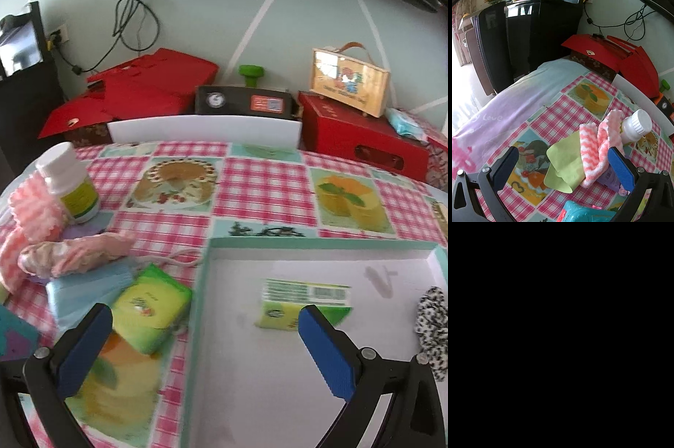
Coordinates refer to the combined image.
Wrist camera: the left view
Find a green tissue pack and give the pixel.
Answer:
(302, 305)

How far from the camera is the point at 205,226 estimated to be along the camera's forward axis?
0.246m

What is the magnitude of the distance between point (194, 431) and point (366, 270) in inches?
8.57

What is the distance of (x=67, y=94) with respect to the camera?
2.044 feet

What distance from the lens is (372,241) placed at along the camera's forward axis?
191 millimetres

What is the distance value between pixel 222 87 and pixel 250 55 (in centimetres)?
30.8

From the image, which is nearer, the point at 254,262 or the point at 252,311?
the point at 252,311

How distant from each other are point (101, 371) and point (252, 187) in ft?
0.878

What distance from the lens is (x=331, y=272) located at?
199mm

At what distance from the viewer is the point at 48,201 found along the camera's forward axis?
217mm

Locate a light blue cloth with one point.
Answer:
(87,292)

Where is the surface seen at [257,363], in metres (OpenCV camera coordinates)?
(0.028, 0.105, 0.145)

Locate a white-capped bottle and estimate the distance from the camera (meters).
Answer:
[71,186], 0.217 meters

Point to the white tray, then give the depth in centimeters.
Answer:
(276, 390), 12.9 centimeters

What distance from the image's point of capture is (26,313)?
164 millimetres

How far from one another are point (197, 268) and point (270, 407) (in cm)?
14.1

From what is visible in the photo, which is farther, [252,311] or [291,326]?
[252,311]

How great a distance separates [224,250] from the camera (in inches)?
7.98

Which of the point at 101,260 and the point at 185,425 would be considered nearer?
the point at 185,425

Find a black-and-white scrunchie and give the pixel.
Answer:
(437, 327)

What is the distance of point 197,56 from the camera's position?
54.3 centimetres

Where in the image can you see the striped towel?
(32,212)

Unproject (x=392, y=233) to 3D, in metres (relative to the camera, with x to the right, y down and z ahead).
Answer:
(0.224, 0.008, 0.234)
